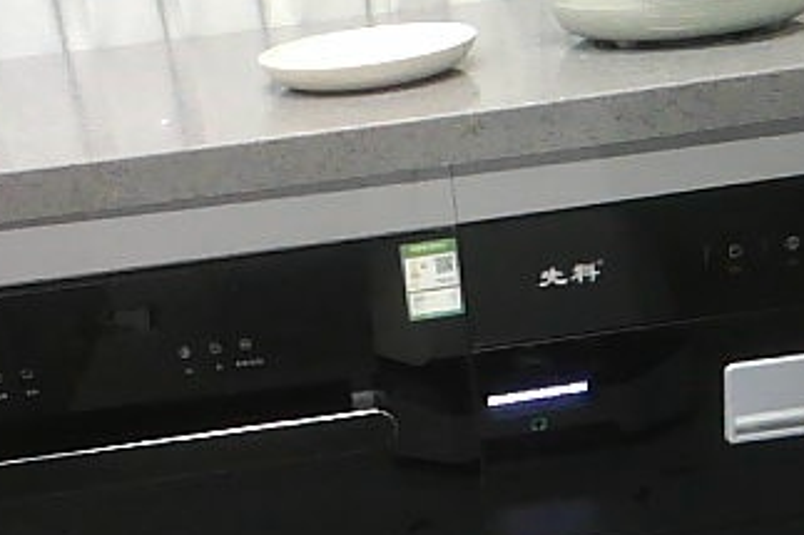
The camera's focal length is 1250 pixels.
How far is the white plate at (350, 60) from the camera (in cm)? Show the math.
Actual size ≈ 17.2 cm
Edge pixels: (269, 73), (470, 42)
Apparent size = √((470 − 269)² + (73 − 42)²) = 203 px
Distance = focal length × actual size / apparent size = 1250 × 17.2 / 203 = 105.9 cm
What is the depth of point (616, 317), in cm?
101.4
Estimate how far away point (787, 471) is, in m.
1.085
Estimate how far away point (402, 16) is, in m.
1.487
